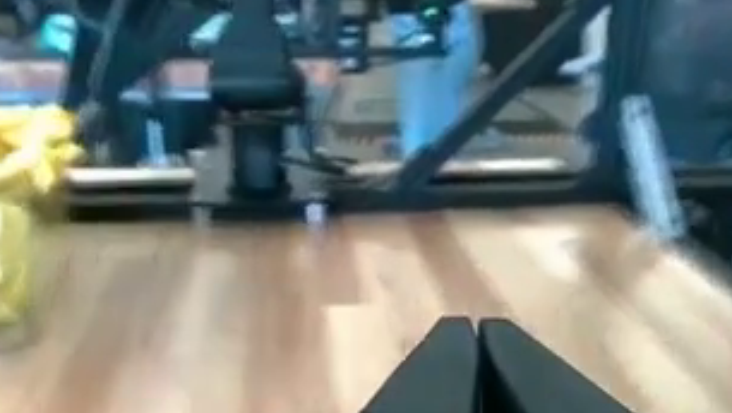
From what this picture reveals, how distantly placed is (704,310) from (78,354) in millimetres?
440

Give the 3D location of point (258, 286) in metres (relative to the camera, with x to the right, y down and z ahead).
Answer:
(-0.083, 0.063, 0.609)

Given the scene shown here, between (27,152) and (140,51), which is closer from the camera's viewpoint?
(140,51)

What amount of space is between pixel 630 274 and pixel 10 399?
1.506ft

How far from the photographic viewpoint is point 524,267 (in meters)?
0.645

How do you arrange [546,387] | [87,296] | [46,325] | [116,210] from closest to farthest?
1. [546,387]
2. [46,325]
3. [87,296]
4. [116,210]

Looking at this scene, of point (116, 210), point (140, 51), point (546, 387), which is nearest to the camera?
point (546, 387)

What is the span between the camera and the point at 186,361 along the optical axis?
499 millimetres

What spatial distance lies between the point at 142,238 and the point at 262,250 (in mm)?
113

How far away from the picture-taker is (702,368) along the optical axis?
48.3 cm

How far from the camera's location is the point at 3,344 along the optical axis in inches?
20.51

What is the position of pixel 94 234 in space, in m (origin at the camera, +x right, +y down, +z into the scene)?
(-0.245, 0.025, 0.719)

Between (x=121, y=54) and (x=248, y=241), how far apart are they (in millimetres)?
314

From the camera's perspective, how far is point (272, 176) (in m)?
0.761

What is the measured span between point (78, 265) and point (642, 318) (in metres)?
0.445

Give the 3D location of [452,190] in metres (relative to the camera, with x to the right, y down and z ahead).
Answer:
(0.088, -0.016, 0.786)

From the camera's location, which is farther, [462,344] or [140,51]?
[140,51]

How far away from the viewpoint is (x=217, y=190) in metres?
0.770

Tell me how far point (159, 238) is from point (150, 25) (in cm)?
33.0

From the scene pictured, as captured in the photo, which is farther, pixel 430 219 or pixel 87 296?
pixel 430 219

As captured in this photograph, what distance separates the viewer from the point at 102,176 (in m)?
0.806

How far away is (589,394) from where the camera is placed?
7.7 centimetres

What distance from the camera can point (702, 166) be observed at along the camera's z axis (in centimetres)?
86.8
